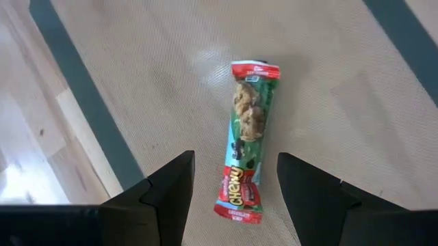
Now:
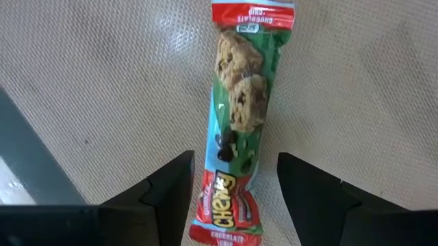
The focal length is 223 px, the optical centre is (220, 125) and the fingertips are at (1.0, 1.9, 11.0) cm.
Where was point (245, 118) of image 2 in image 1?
[249, 132]
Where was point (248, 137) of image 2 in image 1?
[251, 145]
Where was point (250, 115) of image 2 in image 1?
[252, 131]
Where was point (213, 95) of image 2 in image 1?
[231, 118]
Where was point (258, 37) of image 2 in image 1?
[258, 84]
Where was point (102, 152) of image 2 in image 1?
[162, 154]
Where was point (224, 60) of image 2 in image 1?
[238, 98]
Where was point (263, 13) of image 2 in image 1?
[262, 69]
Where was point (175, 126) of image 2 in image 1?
[209, 138]
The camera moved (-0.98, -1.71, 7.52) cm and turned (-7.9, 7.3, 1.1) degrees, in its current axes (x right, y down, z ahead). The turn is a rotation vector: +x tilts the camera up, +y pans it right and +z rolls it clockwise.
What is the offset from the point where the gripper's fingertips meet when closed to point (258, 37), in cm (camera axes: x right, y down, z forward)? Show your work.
Match in image 1: (258, 84)
Lens distortion: small
Corrected for the turn = (258, 84) rotated by (7.9, -7.3, -1.1) degrees = (229, 51)
Parallax in x = 229 − 258 = -29 px
Pixels from centre = 229 − 220 = 9 px
Depth = (focal length × move right − pixels from centre × move ahead) / parallax = (223 × (-0.98) − 9 × 7.52) / (-29) = (-218.54 − 67.68) / (-29) = -286.22 / (-29) = 9.9 cm
Right of the camera = (x − centre x) × depth / focal length = (258 − 220) × 9.9 / 223 = 1.7 cm
Down from the camera = (y − centre y) × depth / focal length = (37 − 125) × 9.9 / 223 = -3.9 cm
From the fingertips = (right, down, depth) − fingertips = (1.7, -3.9, 9.9) − (1.0, 1.9, 11.0) = (0.7, -5.8, -1.1) cm
Between the fingers? no
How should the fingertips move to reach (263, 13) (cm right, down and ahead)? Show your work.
Match in image 1: (262, 69)
Lens distortion: small
Corrected for the turn = (262, 69) rotated by (7.9, -7.3, -1.1) degrees = (233, 36)
Parallax in x = 233 − 263 = -30 px
Pixels from centre = 233 − 220 = 13 px
Depth = (focal length × move right − pixels from centre × move ahead) / parallax = (223 × (-0.98) − 13 × 7.52) / (-30) = (-218.54 − 97.76) / (-30) = -316.3 / (-30) = 10.5 cm
Right of the camera = (x − centre x) × depth / focal length = (263 − 220) × 10.5 / 223 = 2.0 cm
Down from the camera = (y − centre y) × depth / focal length = (13 − 125) × 10.5 / 223 = -5.3 cm
From the fingertips = (right, down, depth) − fingertips = (2.0, -5.3, 10.5) − (1.0, 1.9, 11.0) = (1.0, -7.2, -0.5) cm
Between the fingers? no
